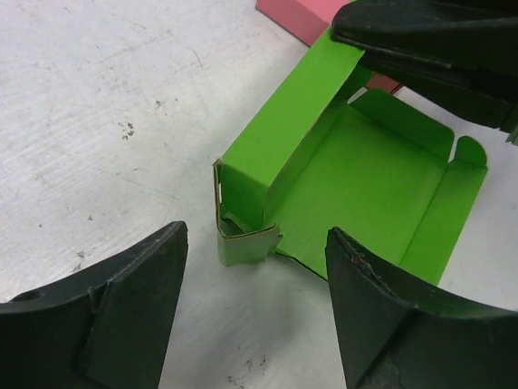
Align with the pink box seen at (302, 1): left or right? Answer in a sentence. To bring the tool in line with the pink box seen at (302, 1), nudge it right.
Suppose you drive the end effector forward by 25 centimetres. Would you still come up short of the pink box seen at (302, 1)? No
